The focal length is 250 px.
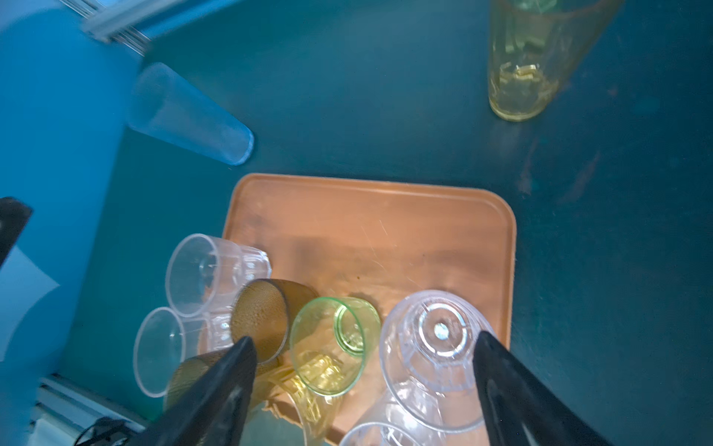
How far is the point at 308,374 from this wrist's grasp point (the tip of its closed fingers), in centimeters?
17.3

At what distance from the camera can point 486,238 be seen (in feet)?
0.849

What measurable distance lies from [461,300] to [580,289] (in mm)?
101

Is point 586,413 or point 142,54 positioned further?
point 142,54

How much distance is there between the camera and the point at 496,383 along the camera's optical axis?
0.080 metres

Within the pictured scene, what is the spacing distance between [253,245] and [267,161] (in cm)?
12.4

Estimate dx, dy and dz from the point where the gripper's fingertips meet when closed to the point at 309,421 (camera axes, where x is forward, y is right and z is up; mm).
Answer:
(114, -40, -119)

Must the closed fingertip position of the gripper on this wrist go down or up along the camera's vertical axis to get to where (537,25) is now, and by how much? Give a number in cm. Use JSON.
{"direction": "up", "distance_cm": 16.2}

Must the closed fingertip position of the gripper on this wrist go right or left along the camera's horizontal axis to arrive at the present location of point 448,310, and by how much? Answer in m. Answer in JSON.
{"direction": "right", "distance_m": 0.093}

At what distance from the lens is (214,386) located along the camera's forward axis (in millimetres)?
70

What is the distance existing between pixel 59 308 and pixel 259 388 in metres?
0.584

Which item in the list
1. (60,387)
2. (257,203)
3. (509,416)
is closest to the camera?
(509,416)

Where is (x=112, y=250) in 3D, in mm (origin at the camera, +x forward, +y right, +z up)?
(504, -495, -87)

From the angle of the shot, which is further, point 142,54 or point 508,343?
point 142,54

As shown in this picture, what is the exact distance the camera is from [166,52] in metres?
0.584

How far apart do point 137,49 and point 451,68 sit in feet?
2.478

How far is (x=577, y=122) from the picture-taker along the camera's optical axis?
0.253m

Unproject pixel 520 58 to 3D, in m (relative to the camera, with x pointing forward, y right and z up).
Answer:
(0.195, 0.127, 0.106)

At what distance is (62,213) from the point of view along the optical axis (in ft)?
1.657

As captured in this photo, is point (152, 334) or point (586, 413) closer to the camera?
point (586, 413)

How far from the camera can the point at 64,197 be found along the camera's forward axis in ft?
1.667

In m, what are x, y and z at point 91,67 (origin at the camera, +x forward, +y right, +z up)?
(0.552, -0.591, 0.282)

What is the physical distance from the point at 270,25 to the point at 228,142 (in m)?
0.243

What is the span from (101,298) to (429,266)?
0.621 m

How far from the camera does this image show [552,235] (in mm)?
241

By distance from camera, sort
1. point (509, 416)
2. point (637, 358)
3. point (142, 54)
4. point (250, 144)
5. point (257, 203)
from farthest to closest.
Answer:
point (142, 54)
point (250, 144)
point (257, 203)
point (637, 358)
point (509, 416)

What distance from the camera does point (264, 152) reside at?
1.323 feet
